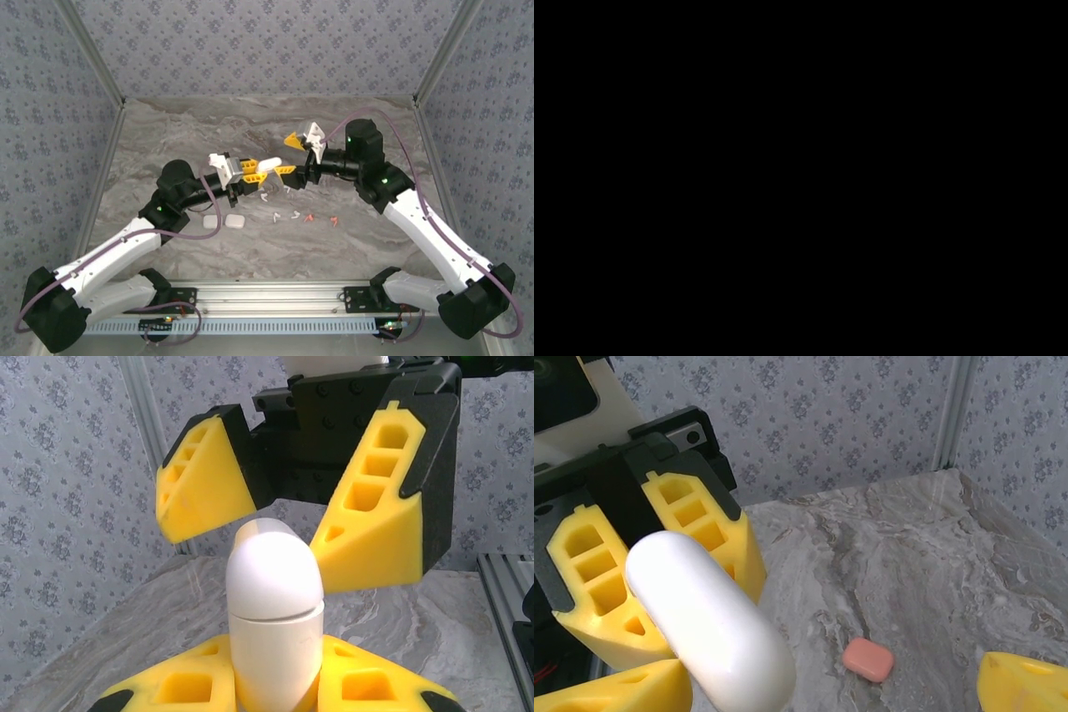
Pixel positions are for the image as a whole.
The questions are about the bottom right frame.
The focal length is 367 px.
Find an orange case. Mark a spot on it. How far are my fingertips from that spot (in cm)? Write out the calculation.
Where the fingertips would meet: pixel (834, 673), depth ~ 9.3 cm
Orange case: pixel (868, 658), depth ~ 44.2 cm
Ahead = object depth - fingertip depth = 44.2 - 9.3 = 34.9 cm
Right of the fingertips ~ 4.4 cm
Down from the fingertips ~ 11.5 cm
Total distance = sqrt(ahead**2 + right**2 + down**2) = sqrt(34.9**2 + 4.4**2 + 11.5**2) = 37.0 cm
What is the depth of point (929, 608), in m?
0.529
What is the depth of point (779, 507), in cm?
72.4
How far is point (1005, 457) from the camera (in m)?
0.731
